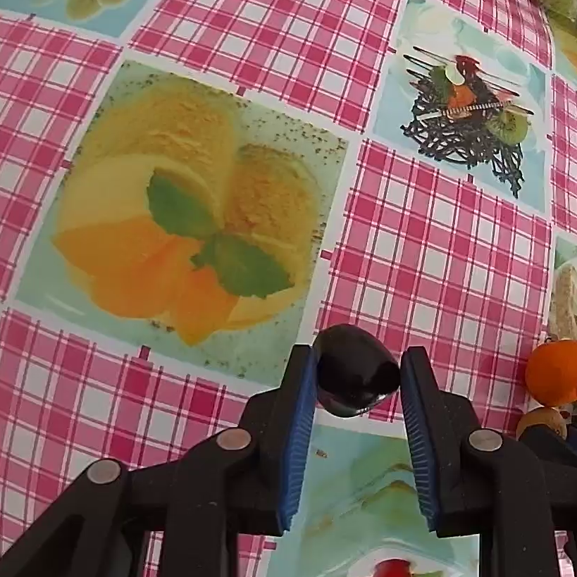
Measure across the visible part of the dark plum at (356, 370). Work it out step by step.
True size ~ 2.7 cm
Opposite edges: (352, 325), (361, 414)
Size in the image = sqrt((361 - 352)**2 + (414 - 325)**2) = 89 px
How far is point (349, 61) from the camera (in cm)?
21.3
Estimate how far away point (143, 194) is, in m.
0.159
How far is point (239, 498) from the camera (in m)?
0.064
